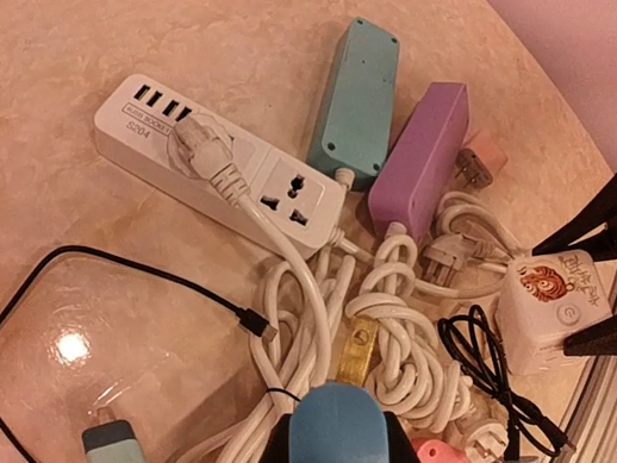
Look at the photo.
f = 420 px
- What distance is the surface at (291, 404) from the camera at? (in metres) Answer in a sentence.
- It's 0.212 meters away.
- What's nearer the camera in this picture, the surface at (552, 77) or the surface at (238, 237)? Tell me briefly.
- Looks like the surface at (238, 237).
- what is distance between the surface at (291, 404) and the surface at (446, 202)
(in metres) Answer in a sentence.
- The distance is about 0.204 meters.
